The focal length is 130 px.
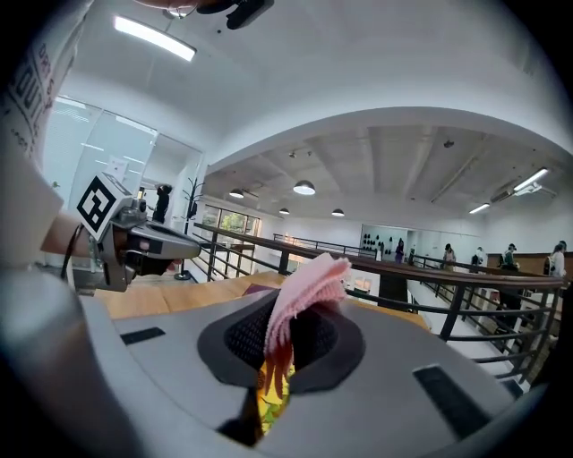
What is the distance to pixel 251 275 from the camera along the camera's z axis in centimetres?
83.2

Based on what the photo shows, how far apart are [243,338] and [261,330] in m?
0.021

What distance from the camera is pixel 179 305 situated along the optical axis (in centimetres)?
35.6

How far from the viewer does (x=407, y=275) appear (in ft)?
1.920

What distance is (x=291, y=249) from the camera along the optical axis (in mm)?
1079

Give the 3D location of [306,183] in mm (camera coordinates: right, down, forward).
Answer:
(439, -930, 2921)

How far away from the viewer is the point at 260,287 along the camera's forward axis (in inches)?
22.62

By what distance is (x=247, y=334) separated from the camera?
2.43 inches

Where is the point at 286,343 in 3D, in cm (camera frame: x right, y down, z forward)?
(0.0, 8.3, 7.7)

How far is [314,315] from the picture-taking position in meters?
0.071

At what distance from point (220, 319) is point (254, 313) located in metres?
0.020

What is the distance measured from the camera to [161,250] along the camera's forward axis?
0.129m

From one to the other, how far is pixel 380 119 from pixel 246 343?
152.0 cm

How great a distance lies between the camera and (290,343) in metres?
0.080

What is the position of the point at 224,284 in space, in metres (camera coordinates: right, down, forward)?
(-0.311, 0.295, 0.608)
